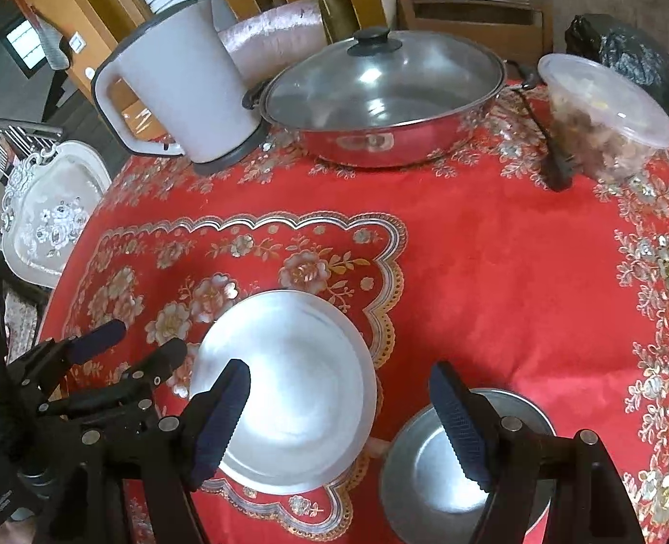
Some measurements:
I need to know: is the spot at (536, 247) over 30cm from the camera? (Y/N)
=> N
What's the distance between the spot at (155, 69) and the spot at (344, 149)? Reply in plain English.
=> Close to 25.7cm.
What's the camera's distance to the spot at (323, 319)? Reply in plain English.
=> Looks like 18.3cm.
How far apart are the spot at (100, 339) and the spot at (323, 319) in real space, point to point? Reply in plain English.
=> Close to 17.3cm.
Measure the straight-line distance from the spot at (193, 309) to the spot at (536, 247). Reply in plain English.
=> Estimated: 32.9cm.
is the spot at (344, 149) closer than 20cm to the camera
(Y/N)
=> N
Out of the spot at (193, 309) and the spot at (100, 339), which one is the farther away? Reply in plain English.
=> Probably the spot at (193, 309).
